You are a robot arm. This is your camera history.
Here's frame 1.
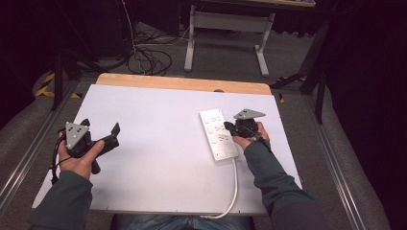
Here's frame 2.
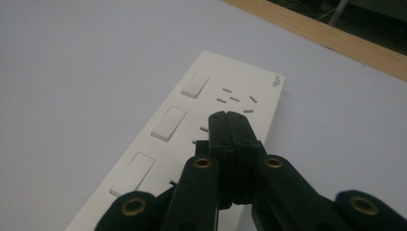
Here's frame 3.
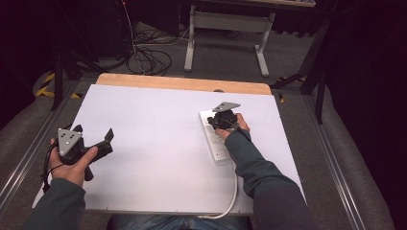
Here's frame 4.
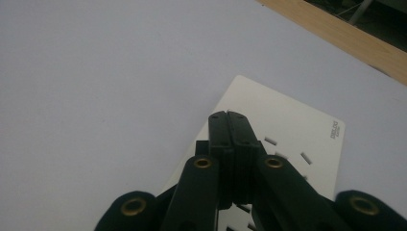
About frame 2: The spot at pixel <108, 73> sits 0.220 m from the camera.
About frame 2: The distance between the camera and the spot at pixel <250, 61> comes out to 0.249 m.
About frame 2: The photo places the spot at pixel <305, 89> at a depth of 0.225 m.
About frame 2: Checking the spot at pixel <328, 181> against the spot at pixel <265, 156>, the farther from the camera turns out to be the spot at pixel <328, 181>.
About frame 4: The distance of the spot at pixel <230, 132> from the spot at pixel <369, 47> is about 0.275 m.
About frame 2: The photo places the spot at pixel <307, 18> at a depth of 0.331 m.
